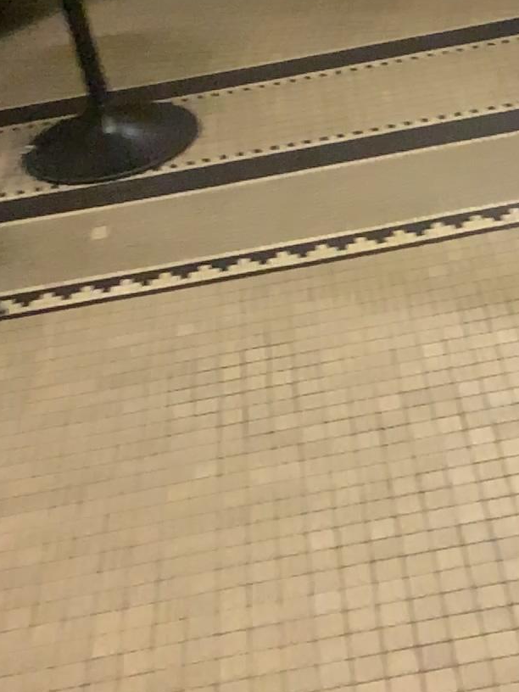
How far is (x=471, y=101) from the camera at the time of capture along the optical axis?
10.4ft

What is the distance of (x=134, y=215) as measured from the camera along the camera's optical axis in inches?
118

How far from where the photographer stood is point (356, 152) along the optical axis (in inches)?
120

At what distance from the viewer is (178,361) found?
2.45 metres

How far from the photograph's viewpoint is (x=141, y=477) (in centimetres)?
219

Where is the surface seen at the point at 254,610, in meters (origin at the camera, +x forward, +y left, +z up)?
(1.88, 0.00, -0.37)

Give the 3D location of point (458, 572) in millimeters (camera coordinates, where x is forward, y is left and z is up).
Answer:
(1859, -276, -314)

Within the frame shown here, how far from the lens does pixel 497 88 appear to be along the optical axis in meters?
3.21

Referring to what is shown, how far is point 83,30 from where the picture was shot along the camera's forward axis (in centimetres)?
330

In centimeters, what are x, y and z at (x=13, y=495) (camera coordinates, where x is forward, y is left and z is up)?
(222, 39, -24)

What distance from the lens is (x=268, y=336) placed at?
247 centimetres

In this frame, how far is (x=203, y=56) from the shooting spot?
373cm
